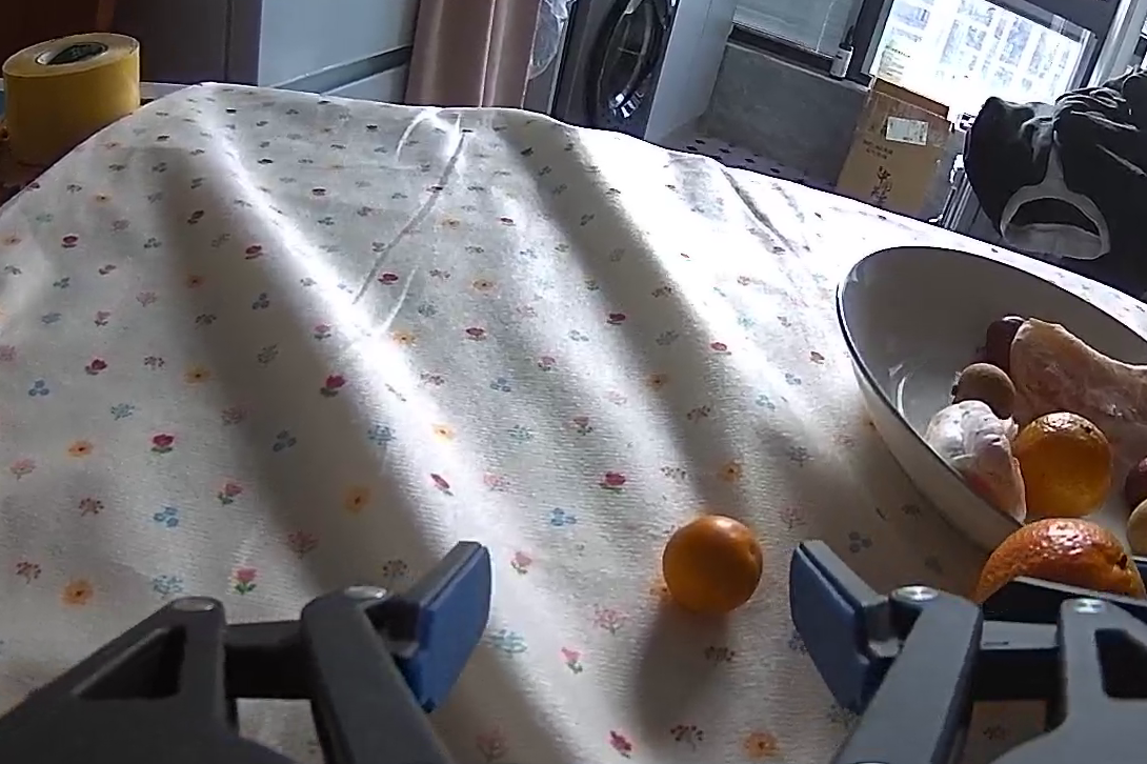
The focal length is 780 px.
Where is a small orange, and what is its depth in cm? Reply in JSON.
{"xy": [713, 559], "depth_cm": 18.7}
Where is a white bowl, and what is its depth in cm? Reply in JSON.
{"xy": [918, 312], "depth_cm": 31.7}
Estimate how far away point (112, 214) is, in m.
0.260
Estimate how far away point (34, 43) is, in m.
0.632
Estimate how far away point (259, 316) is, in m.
0.230
